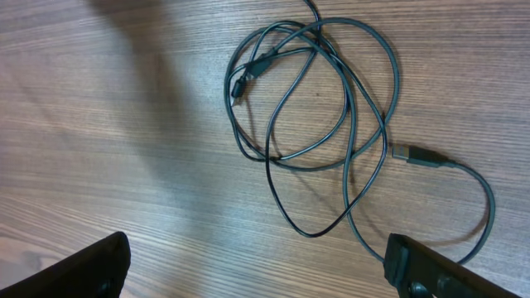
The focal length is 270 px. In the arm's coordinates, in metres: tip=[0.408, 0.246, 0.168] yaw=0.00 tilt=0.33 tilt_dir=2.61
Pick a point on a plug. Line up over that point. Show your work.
Plug: at (418, 155)
Going straight down, the gripper lands at: (314, 138)
Error right in the image ≈ 0.090 m
Error up in the image ≈ -0.007 m
Image right, in the arm's axes = (cos(yaw), sin(yaw)) = (cos(0.00), sin(0.00)) = (1.000, 0.000)
Image up, in the arm's axes = (-sin(yaw), cos(yaw)) = (0.000, 1.000)
Move = error right · image right + error up · image up = 0.090 · (1.000, 0.000) + (-0.007) · (0.000, 1.000) = (0.090, -0.007) m
Goal = tip + move = (0.408, 0.246) + (0.090, -0.007) = (0.498, 0.239) m
Length of the move = √(0.090² + (-0.007)²) = 0.090 m
Already lined up (within 0.02 m)? 0.090 ≥ 0.02, so no
